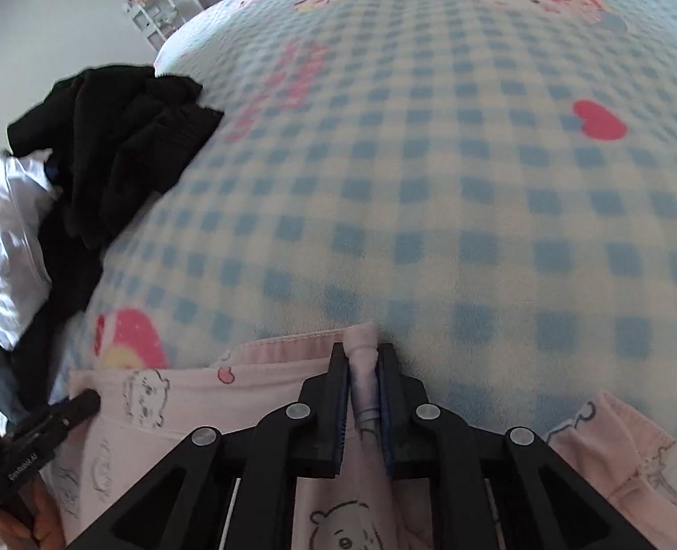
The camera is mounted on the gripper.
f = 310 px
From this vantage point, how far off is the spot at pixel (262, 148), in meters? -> 0.197 m
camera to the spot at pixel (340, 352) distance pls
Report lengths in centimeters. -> 10.5 cm
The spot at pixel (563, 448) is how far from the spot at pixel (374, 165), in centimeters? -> 14.8 cm
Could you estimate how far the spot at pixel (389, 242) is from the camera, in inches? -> 4.8 in
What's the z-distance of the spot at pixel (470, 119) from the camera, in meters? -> 0.139 m
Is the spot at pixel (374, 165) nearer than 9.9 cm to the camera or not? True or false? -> false
